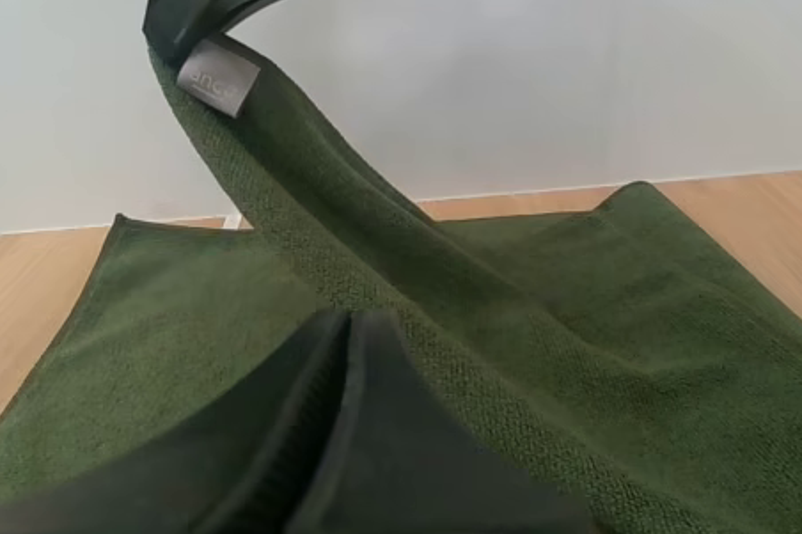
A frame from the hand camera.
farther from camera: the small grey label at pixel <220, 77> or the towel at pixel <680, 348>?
towel
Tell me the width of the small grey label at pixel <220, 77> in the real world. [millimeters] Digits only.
27
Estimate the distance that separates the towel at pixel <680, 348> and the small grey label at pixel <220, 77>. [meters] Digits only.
0.250
